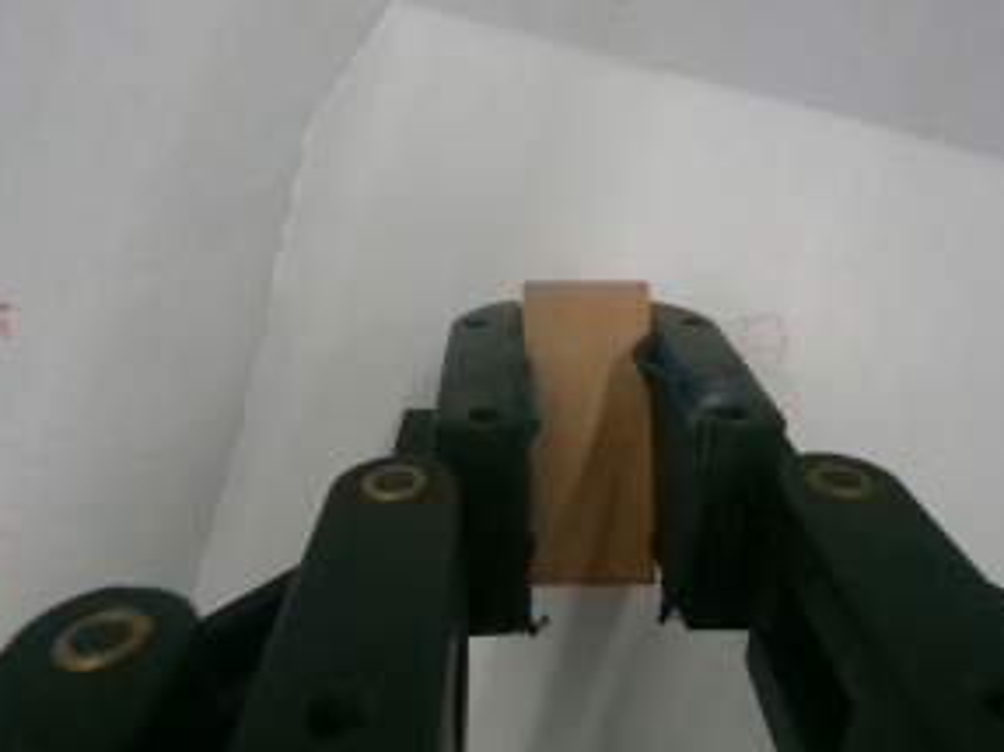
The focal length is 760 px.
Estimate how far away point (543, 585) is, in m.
0.103
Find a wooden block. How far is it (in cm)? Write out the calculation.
Location: (589, 421)
Opposite edges: (585, 280), (592, 581)
Size in pixels = √((592 − 585)² + (581 − 280)²) = 301 px
True size ≈ 3.9 cm
Distance from the camera = focal length × true size ÷ size in pixels = 760 × 3.9 ÷ 301 = 9.8 cm
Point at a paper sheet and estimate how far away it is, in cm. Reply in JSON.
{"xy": [914, 316], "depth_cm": 11.2}
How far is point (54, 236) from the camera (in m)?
0.116
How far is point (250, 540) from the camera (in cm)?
11.0
